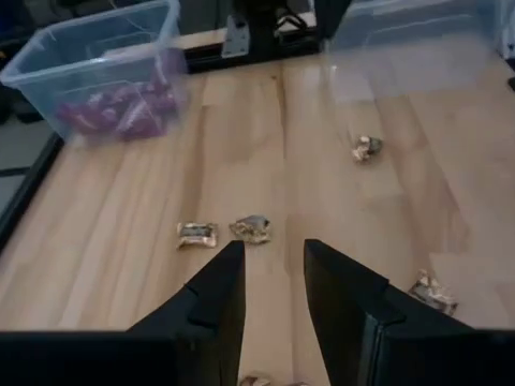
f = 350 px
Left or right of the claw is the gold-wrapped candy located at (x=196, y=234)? Left.
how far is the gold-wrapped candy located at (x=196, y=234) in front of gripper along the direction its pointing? 27.1 cm.
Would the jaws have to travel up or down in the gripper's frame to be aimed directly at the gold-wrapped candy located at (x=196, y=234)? Down.
